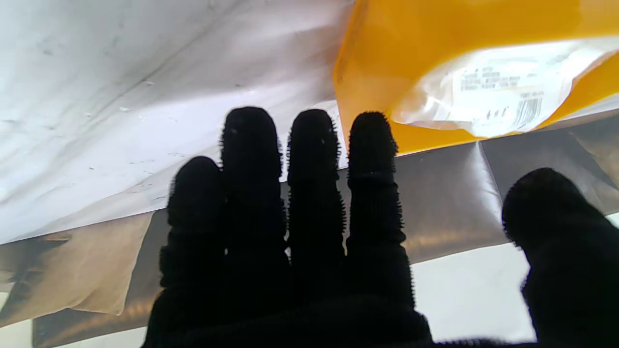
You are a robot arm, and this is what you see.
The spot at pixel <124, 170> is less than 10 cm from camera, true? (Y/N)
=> N
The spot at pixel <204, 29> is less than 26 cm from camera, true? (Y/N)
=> Y
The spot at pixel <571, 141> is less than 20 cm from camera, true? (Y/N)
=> N
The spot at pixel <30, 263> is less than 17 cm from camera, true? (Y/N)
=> N
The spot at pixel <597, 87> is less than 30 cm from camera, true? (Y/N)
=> Y
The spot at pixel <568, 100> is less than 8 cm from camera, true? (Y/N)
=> N
